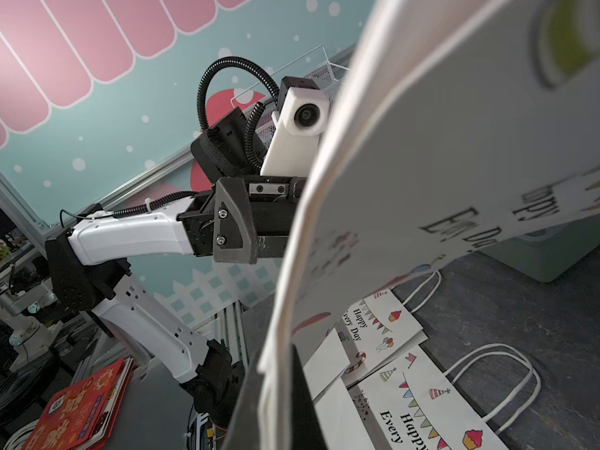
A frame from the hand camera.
The point at <229, 85> has a depth from the camera of 70.6 centimeters.
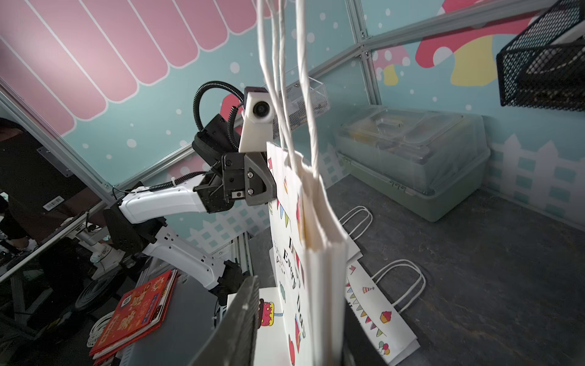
The point at <467, 233> has a depth from the camera of 50.6 centimeters.
